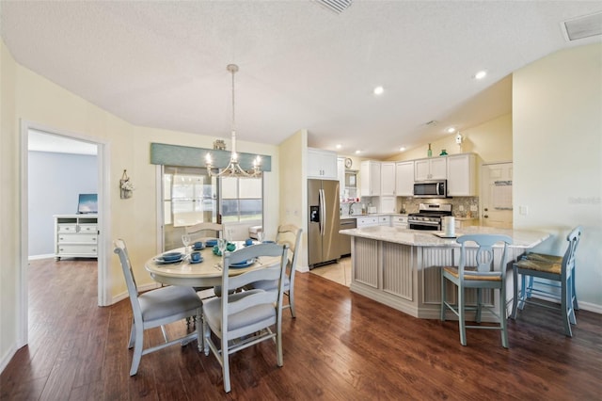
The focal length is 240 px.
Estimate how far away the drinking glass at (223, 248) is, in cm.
235.0
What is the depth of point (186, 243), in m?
2.459
